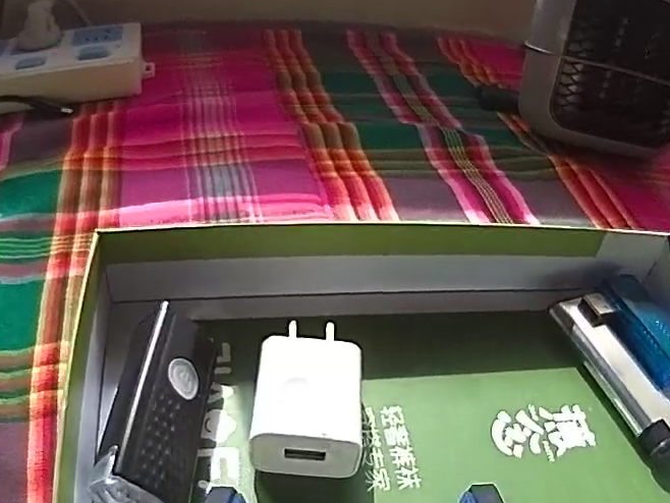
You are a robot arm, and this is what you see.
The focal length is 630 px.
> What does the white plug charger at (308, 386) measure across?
Close to 1.2 inches.
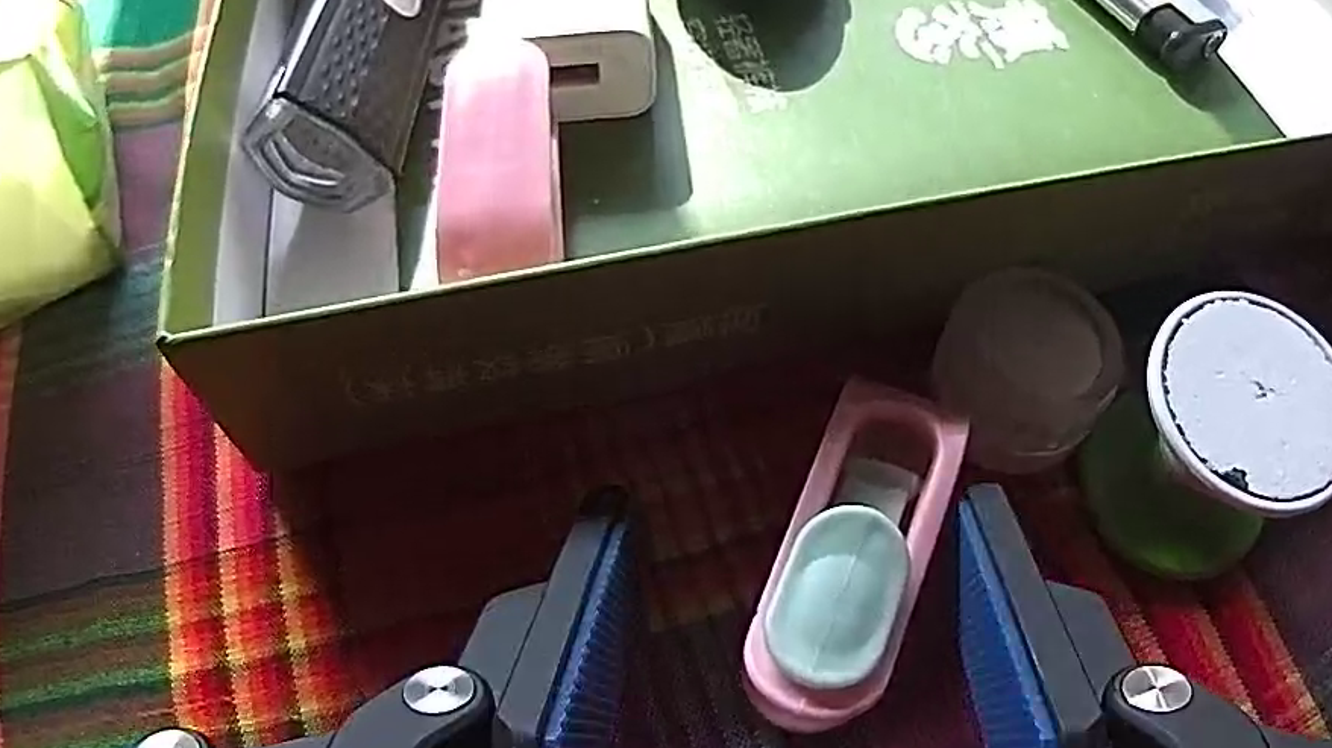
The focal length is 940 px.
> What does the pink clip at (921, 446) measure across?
Close to 0.7 inches.
